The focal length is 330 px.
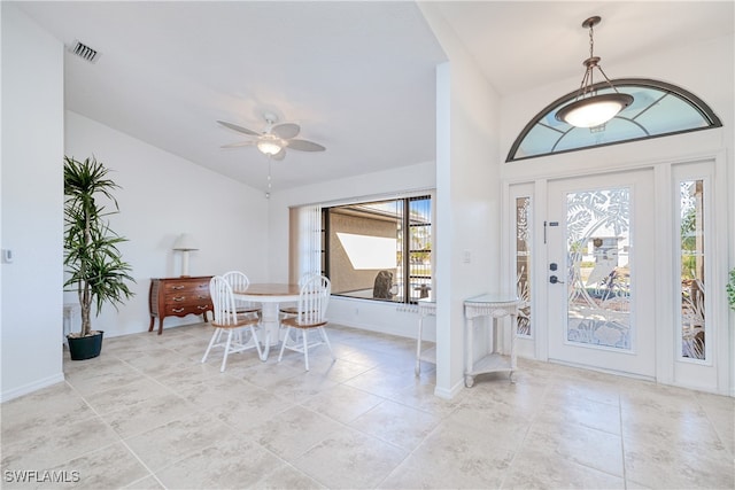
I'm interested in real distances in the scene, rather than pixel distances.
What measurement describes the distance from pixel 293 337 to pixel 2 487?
116 inches

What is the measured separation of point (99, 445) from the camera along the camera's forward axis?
1.97 meters

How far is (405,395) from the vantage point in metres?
2.66

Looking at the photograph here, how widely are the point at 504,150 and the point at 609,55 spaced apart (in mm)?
1163

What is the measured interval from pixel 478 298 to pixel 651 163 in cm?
193

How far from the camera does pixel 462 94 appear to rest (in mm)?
2828

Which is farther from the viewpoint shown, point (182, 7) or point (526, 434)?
point (182, 7)

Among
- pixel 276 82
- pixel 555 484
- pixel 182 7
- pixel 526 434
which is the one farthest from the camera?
pixel 276 82

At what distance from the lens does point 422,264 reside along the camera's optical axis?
4.70m

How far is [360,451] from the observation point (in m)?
1.91

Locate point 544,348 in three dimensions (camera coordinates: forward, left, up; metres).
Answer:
(3.45, -1.87, -1.09)

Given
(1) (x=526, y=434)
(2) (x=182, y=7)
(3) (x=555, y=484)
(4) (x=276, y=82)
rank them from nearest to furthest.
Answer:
1. (3) (x=555, y=484)
2. (1) (x=526, y=434)
3. (2) (x=182, y=7)
4. (4) (x=276, y=82)

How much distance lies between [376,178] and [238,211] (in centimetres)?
279

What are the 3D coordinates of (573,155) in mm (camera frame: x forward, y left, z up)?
(3271, -2054, 892)

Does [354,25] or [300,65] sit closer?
[354,25]

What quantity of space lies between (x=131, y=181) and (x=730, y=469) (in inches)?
255

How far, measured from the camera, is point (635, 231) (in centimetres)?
303

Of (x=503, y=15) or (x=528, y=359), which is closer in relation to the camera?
(x=503, y=15)

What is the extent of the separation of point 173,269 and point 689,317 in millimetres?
6289

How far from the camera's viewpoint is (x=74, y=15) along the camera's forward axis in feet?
8.92

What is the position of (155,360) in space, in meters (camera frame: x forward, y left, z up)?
(3.54, 2.28, -1.25)

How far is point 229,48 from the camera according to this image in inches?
111

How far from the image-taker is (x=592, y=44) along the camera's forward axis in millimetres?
2709
